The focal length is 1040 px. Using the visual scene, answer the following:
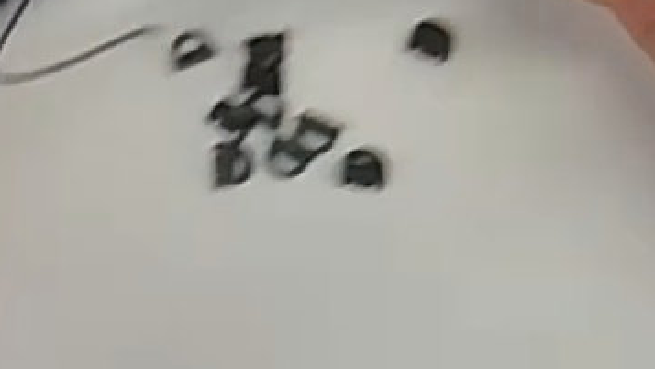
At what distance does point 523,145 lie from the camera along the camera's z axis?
253 millimetres

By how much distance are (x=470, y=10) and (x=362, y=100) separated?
0.03m

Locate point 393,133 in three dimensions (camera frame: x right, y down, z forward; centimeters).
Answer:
(1.5, -1.2, 24.9)

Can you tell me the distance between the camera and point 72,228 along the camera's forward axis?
23.5cm

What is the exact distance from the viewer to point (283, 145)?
0.795 ft

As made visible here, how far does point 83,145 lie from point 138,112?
15mm

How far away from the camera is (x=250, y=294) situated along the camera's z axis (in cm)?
24.3

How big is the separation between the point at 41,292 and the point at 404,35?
0.341 ft

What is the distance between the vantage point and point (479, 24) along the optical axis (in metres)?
0.25

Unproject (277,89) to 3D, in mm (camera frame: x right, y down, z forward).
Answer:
(-12, -22, 245)

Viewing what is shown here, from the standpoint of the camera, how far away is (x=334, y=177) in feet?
0.80

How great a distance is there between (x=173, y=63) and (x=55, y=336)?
69 mm

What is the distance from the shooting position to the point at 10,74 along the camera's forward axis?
23.8cm

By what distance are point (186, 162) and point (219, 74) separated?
0.87 inches

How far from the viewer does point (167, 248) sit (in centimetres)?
23.8

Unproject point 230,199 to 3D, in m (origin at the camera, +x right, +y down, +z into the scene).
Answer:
(-0.023, 0.003, 0.240)

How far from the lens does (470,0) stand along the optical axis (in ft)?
0.81

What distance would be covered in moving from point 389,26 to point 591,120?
0.05m
